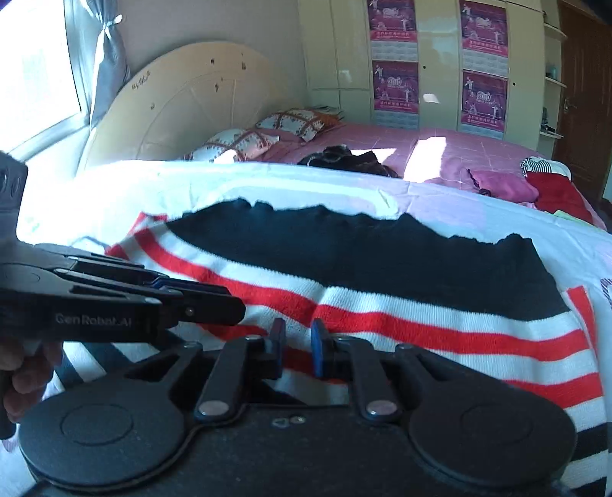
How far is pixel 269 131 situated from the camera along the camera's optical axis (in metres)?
1.486

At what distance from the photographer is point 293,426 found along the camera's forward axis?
53mm

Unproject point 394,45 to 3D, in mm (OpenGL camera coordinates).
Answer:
(748, 1706, -1694)

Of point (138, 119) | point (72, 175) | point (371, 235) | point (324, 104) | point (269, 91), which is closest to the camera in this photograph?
point (371, 235)

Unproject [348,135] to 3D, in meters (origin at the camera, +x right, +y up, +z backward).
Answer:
(0.292, 0.757, -1.600)

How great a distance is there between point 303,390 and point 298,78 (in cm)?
252.2

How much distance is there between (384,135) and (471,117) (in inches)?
37.83

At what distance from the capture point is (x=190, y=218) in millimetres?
294

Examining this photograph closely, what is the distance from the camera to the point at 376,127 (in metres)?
1.755

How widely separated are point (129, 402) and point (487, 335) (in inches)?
7.31

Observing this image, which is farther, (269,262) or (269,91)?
(269,91)

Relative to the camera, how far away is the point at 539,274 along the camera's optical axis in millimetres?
176

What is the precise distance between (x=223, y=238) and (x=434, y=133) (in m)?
1.674

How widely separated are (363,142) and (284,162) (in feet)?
1.720

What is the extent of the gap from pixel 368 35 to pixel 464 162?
5.149 feet

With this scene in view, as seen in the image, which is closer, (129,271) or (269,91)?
(129,271)

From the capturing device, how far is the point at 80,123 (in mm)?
822

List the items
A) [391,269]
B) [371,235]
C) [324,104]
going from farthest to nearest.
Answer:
[324,104]
[371,235]
[391,269]

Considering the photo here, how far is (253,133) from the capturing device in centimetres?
122.0

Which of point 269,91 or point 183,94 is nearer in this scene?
point 183,94

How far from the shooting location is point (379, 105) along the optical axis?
2.092 m

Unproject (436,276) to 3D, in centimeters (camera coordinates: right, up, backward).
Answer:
(10.4, -1.2, -20.1)

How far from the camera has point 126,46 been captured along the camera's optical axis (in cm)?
81.9
